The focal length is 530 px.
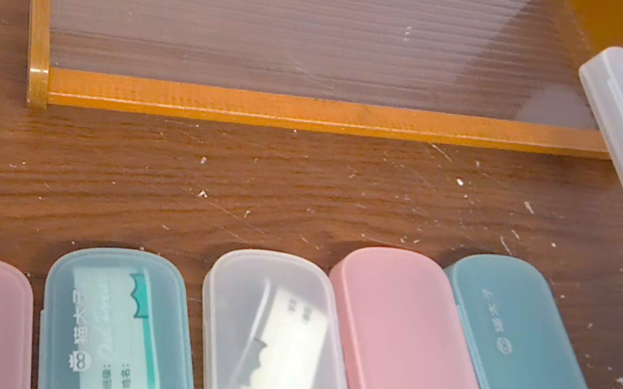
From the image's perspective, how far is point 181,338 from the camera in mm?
263

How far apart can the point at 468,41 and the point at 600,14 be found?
0.133 metres

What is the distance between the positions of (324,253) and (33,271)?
182 mm

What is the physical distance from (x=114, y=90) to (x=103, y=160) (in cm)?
4.0

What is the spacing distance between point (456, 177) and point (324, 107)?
0.123m

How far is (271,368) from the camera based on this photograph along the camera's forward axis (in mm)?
284

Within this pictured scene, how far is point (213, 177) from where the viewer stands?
1.108 feet

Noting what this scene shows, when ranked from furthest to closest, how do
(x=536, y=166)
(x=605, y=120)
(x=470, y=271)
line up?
1. (x=536, y=166)
2. (x=605, y=120)
3. (x=470, y=271)

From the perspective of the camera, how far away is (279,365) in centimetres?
28.7

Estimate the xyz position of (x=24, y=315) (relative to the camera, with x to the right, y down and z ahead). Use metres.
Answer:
(-0.135, 0.055, 0.226)

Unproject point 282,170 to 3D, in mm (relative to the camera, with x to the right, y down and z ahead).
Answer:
(-22, -14, 369)

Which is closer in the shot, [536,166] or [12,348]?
[12,348]

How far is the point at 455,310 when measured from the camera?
363mm

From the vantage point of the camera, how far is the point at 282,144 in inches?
14.85

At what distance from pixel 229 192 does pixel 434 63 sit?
22.7 cm

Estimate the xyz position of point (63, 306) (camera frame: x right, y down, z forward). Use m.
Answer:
(-0.119, 0.052, 0.236)

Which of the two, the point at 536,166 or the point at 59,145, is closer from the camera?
the point at 59,145

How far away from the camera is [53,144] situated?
0.289 m

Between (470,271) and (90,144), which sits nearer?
(90,144)

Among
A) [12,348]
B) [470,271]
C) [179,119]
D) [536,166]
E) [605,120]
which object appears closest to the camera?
[12,348]

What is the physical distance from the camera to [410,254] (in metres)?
0.364

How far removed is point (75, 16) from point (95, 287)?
0.179 metres

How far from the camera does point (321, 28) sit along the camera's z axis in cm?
44.3
